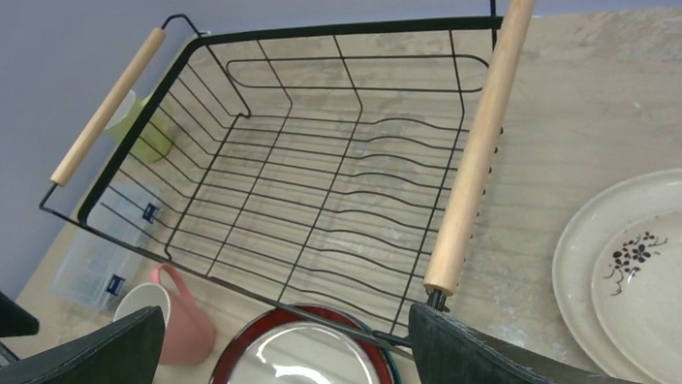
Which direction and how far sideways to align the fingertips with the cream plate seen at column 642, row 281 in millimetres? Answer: 308 right
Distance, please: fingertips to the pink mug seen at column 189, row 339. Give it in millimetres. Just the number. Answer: 370
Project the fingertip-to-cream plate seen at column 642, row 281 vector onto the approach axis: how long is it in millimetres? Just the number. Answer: 132
